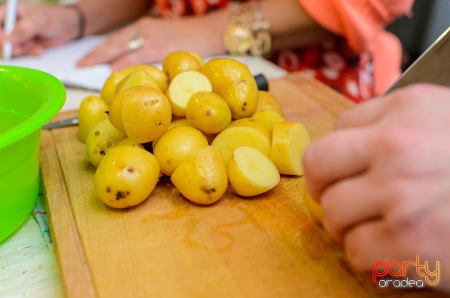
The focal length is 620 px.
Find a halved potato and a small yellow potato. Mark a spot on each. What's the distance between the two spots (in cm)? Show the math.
Halved potato: at (251, 172), depth ≈ 46.5 cm
Small yellow potato: at (126, 176), depth ≈ 44.8 cm
Difference across the image ≈ 9.1 cm
Depth difference = 46.5 − 44.8 = 1.7 cm
Distance = √(difference across the image² + depth difference²) = √(9.1² + 1.7²) = 9.3 cm
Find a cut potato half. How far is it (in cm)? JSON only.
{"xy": [241, 139], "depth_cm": 49.2}
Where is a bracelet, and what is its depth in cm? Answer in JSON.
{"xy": [80, 21], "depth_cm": 98.9}
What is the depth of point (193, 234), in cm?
43.9
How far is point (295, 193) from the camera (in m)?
0.481
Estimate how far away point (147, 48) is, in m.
0.883
